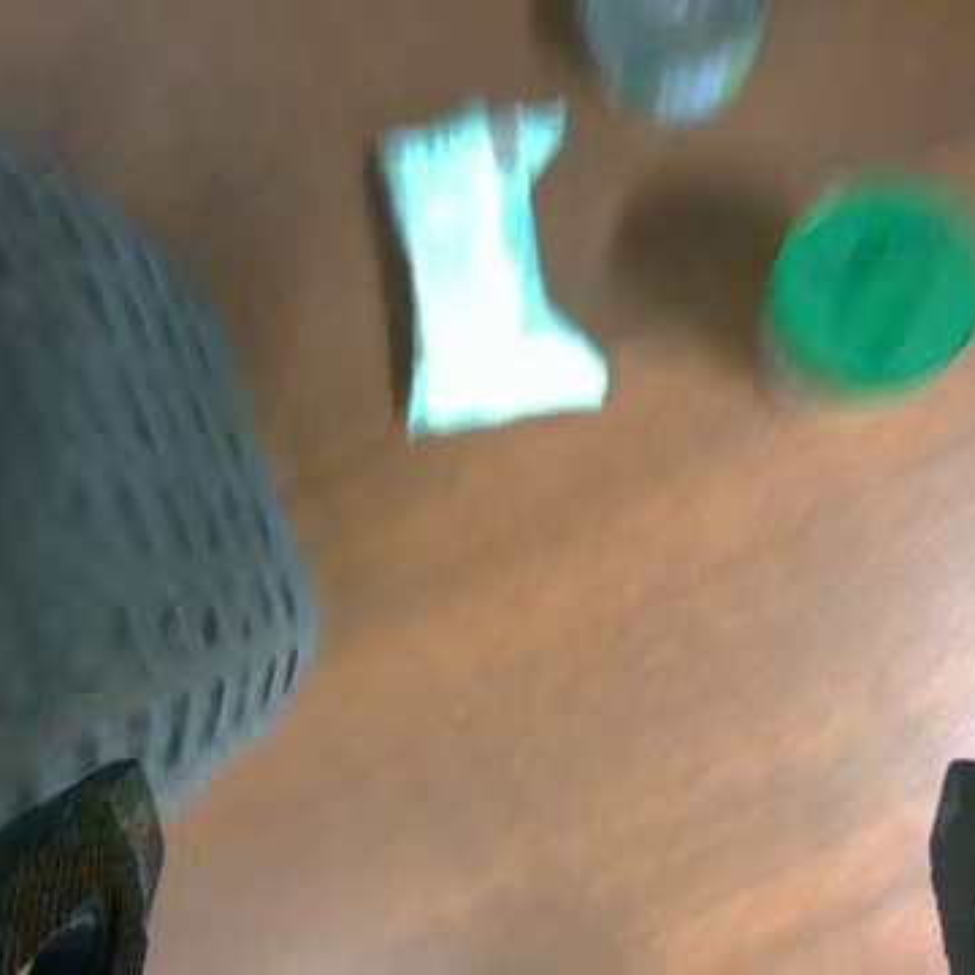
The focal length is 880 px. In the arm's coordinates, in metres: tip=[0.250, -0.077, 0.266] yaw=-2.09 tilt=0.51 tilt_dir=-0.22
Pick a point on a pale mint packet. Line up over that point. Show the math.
Pale mint packet: at (486, 272)
Where the gripper would land: (658, 605)
Offset right in the picture ≈ -0.066 m
Offset up in the picture ≈ 0.132 m
Picture right, in the arm's axes = (cos(yaw), sin(yaw)) = (cos(-2.09), sin(-2.09)) = (-0.496, -0.868)
Picture up, in the arm's axes = (-sin(yaw), cos(yaw)) = (0.868, -0.496)
Move = offset right × picture right + offset up × picture up = -0.066 × (-0.496, -0.868) + 0.132 × (0.868, -0.496) = (0.147, -0.008) m
Target = tip + move = (0.250, -0.077) + (0.147, -0.008) = (0.397, -0.085) m
Distance to move = √(0.147² + (-0.008)²) = 0.147 m
Lined up before moving (within 0.02 m)? 0.147 ≥ 0.02, so no
